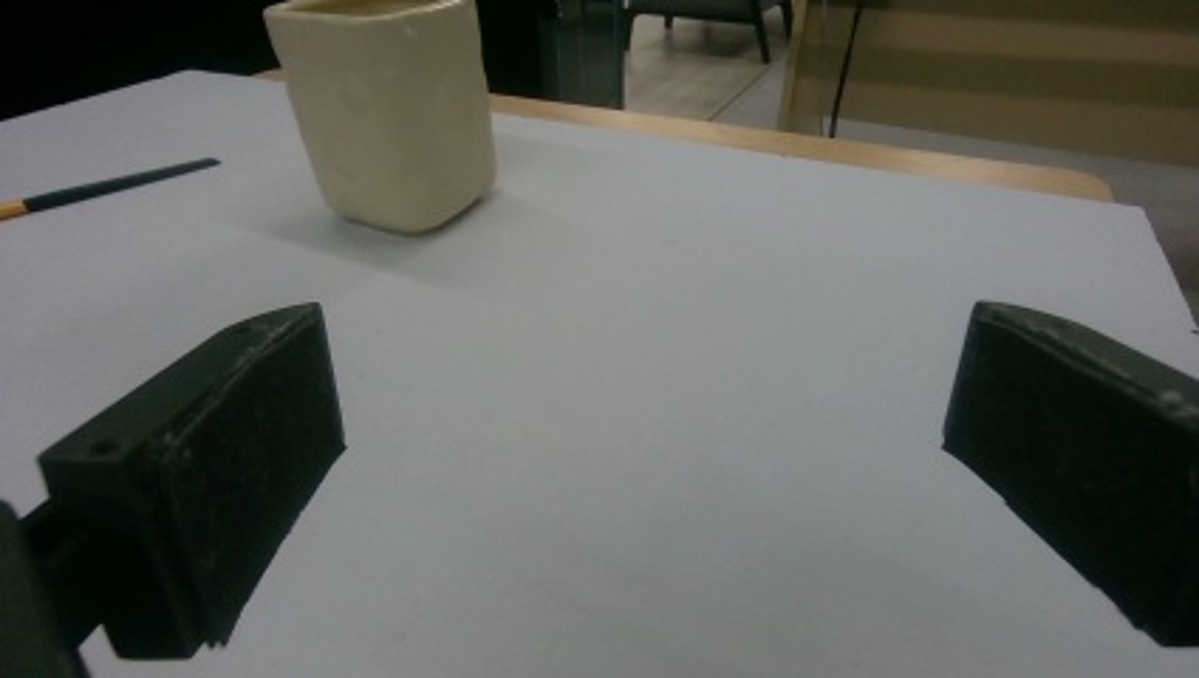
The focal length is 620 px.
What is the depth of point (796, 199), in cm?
35.6
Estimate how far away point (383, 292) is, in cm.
29.3
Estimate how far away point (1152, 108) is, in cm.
120.3
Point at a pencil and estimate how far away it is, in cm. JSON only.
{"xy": [55, 199], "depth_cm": 37.7}
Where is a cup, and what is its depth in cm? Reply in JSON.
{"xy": [380, 57], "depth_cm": 27.2}
